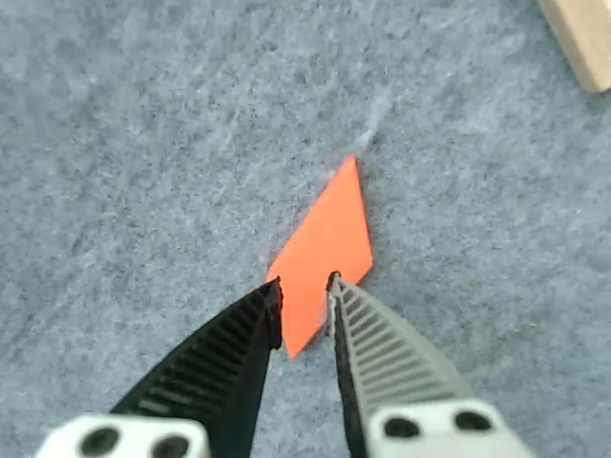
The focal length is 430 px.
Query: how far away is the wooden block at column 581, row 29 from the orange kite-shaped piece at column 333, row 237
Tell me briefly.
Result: Somewhere around 3in.
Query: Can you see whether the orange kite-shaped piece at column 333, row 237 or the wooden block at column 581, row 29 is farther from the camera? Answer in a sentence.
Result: I'd go with the orange kite-shaped piece.
